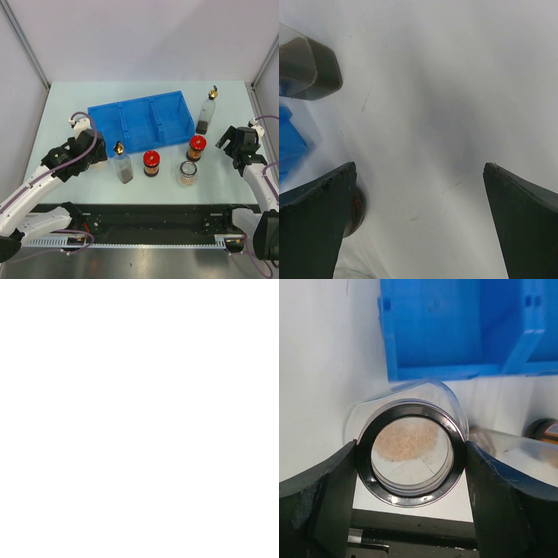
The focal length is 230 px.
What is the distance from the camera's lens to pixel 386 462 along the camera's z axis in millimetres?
141

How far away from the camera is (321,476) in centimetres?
9.0

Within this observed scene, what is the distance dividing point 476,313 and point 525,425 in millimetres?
183

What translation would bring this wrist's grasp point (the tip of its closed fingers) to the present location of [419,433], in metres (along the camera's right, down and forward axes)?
(0.004, -0.010, -0.010)

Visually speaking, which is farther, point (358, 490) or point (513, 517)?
point (358, 490)

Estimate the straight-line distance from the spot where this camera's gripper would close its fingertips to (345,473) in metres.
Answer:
0.048

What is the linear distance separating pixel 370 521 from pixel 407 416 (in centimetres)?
26.5

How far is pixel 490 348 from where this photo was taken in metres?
0.308

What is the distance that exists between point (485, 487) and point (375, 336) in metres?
0.279

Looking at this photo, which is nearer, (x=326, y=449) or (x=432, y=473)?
(x=432, y=473)

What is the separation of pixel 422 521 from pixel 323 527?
283 millimetres

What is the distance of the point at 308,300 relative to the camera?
12.29 inches

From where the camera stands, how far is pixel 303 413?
1.044 ft

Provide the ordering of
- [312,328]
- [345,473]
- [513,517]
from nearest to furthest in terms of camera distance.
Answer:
[513,517] < [345,473] < [312,328]

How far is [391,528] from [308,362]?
10.66 inches

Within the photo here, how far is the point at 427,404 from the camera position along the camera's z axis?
135 millimetres

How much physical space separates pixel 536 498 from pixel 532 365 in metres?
0.271

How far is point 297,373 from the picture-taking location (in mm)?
315

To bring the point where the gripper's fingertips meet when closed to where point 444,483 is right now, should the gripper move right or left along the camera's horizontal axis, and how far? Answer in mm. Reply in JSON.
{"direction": "right", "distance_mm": 20}

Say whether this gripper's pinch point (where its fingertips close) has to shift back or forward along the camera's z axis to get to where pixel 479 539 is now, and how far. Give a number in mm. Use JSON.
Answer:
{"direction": "back", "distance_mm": 28}

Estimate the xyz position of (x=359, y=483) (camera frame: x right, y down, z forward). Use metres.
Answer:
(-0.087, 0.096, 0.330)

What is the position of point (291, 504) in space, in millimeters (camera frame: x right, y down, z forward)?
(-39, 26, 68)

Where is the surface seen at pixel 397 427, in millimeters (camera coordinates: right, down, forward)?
(-13, 5, 139)

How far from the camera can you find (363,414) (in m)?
0.322

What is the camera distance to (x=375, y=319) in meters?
0.322

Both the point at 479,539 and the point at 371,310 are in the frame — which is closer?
the point at 479,539

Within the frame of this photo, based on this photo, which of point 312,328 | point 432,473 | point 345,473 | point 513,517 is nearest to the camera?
point 513,517
